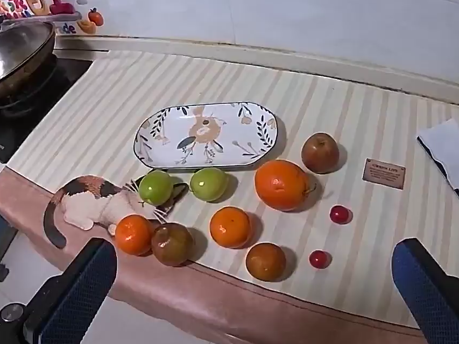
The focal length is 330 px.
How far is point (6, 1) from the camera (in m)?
0.907
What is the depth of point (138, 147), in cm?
60.7
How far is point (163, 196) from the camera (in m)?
0.527
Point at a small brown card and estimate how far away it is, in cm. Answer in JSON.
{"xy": [377, 172], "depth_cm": 55.0}
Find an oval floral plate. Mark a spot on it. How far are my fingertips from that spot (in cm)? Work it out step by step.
Where the fingertips would meet: pixel (257, 236), depth ~ 12.9 cm
Oval floral plate: pixel (227, 136), depth ~ 62.8 cm
Forward = object depth - fingertip depth = 62.8 - 12.9 = 49.9 cm
Right of the fingertips ~ -5.1 cm
Down from the fingertips ~ -5.4 cm
Distance = sqrt(forward**2 + right**2 + down**2) = sqrt(49.9**2 + (-5.1)**2 + (-5.4)**2) = 50.4 cm
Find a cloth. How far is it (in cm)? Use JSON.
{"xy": [445, 143], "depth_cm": 54.8}
